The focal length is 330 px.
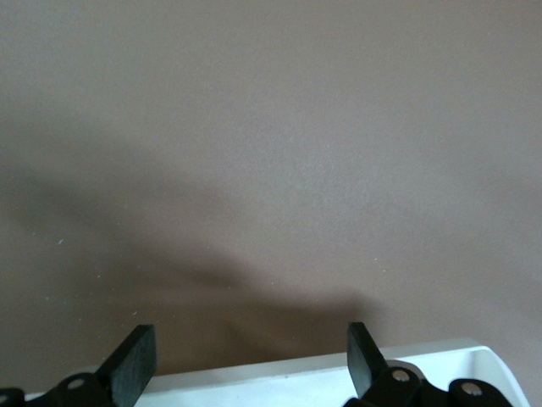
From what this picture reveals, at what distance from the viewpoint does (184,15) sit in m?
0.198

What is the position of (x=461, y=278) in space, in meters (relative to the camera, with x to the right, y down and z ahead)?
(0.147, 0.056, 0.256)

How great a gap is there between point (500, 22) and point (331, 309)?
24.3cm

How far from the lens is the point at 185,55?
0.659 feet

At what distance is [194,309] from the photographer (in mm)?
219

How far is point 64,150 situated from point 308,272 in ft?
0.569

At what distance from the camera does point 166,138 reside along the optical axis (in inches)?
8.04

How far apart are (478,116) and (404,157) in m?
0.067

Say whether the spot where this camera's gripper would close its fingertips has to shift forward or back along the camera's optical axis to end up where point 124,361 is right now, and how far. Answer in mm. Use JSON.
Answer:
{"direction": "back", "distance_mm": 44}

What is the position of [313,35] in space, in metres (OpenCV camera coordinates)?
(0.026, -0.113, 0.214)

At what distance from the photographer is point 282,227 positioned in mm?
224

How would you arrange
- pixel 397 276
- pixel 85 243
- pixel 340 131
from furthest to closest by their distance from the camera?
pixel 397 276 > pixel 340 131 > pixel 85 243

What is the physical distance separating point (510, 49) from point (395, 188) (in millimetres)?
136

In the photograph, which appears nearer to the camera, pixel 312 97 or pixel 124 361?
pixel 124 361

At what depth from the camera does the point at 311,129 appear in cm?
22.1

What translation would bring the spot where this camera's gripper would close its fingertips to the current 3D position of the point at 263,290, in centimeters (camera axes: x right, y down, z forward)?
(0.4, -0.5, 6.3)

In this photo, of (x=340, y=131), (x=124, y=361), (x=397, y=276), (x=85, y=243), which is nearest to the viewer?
(x=124, y=361)

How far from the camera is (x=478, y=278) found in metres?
0.259

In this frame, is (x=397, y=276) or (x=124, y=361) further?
(x=397, y=276)

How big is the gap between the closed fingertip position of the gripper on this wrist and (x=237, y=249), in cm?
6.7

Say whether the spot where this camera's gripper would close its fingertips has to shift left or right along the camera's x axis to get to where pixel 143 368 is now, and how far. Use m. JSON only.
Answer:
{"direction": "left", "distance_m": 0.044}

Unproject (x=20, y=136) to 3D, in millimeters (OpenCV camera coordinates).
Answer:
(-147, -41, 189)

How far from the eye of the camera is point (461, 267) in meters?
0.255

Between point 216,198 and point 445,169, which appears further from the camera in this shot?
point 445,169

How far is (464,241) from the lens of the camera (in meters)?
0.253

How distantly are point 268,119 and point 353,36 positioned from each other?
81 millimetres

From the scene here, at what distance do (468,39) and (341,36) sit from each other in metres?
0.097
